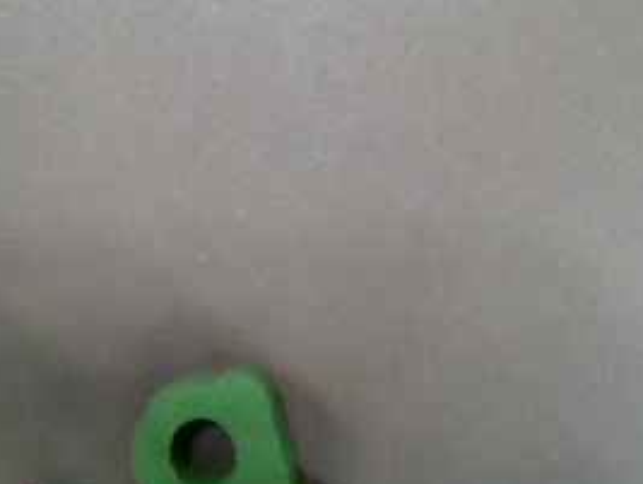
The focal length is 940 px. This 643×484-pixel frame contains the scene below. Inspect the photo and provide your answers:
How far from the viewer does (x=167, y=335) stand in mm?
153

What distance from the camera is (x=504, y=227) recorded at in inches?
6.01

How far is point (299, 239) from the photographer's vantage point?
152mm

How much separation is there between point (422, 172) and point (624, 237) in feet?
0.112

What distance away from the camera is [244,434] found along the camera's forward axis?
0.147 m

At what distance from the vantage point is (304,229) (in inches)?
5.97

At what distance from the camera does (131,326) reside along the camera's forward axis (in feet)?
0.501

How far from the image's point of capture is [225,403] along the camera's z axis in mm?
147

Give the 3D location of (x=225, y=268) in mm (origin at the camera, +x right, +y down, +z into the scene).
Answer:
(-16, 4, 152)

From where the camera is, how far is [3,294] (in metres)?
0.151

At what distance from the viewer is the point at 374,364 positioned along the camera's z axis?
155 mm

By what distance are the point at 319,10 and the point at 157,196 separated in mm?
39

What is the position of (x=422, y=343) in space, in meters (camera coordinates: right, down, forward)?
(0.016, 0.016, 0.154)

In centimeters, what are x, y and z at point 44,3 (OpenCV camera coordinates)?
(-4.5, -3.8, 14.6)

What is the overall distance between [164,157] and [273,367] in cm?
3.9

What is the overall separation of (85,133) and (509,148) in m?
0.068

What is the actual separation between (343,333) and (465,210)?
0.028m
